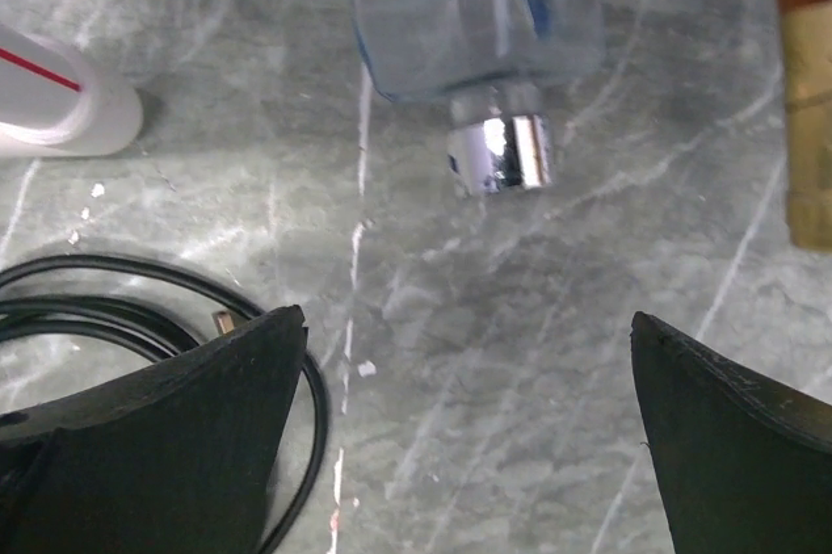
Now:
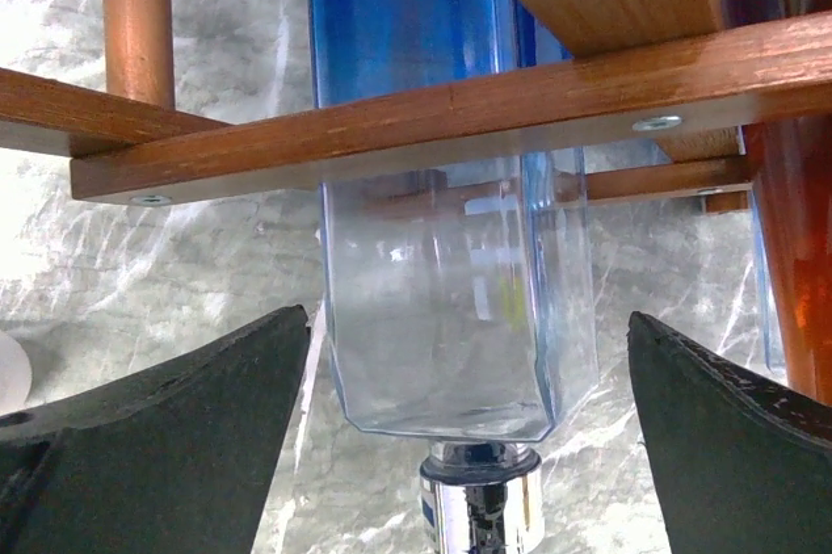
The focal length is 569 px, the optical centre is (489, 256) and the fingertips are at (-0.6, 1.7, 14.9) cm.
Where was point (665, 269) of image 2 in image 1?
[705, 11]
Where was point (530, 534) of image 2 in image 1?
[543, 166]
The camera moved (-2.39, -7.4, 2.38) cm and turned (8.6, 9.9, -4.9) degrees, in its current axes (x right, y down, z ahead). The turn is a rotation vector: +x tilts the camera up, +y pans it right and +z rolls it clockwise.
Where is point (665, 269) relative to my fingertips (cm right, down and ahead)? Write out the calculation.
Match in image 1: (705, 11)
Lens distortion: small
Corrected for the turn = (705, 11) rotated by (-8.6, -9.9, 4.9) degrees = (606, 129)
Shift in y = 129 - 269 = -140 px
Pixels from centre = 129 - 256 = -127 px
Depth = (focal length · move down - pixels from centre · move ahead) / shift = (569 · (-7.4) - (-127) · 2.38) / (-140) = (-4210.6 - (-302.26)) / (-140) = -3908.34 / (-140) = 27.9 cm
Right of the camera = (x - centre x) · depth / focal length = (665 - 489) · 27.9 / 569 = 8.6 cm
Down from the camera = (y - centre y) · depth / focal length = (269 - 256) · 27.9 / 569 = 0.6 cm
From the fingertips = (right, down, depth) - fingertips = (8.6, 0.6, 27.9) - (-0.6, 1.7, 14.9) = (9.2, -1.1, 13.0) cm
If I closed now, would that point be between the fingertips? no
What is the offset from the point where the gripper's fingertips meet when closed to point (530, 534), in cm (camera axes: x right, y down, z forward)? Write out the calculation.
Match in image 1: (543, 166)
Lens distortion: small
Corrected for the turn = (543, 166) rotated by (-8.6, -9.9, 4.9) degrees = (448, 253)
Shift in y = 253 - 534 = -281 px
Pixels from centre = 253 - 256 = -3 px
Depth = (focal length · move down - pixels from centre · move ahead) / shift = (569 · (-7.4) - (-3) · 2.38) / (-281) = (-4210.6 - (-7.14)) / (-281) = -4203.46 / (-281) = 15.0 cm
Right of the camera = (x - centre x) · depth / focal length = (530 - 489) · 15.0 / 569 = 1.1 cm
Down from the camera = (y - centre y) · depth / focal length = (534 - 256) · 15.0 / 569 = 7.3 cm
From the fingertips = (right, down, depth) - fingertips = (1.1, 7.3, 15.0) - (-0.6, 1.7, 14.9) = (1.7, 5.6, 0.1) cm
If I closed now, would that point be between the fingertips? no
